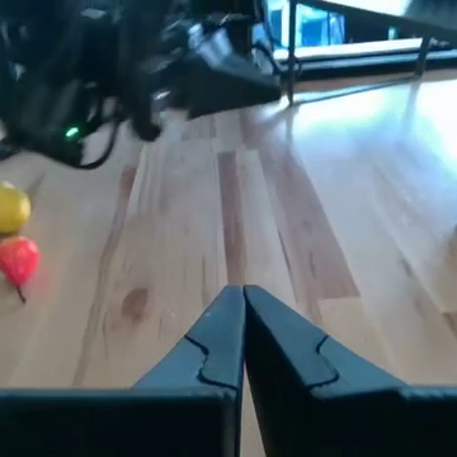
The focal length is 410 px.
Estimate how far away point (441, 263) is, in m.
0.294
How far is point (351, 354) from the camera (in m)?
0.068
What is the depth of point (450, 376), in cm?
22.3
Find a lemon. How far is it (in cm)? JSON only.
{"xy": [1, 201], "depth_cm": 34.7}
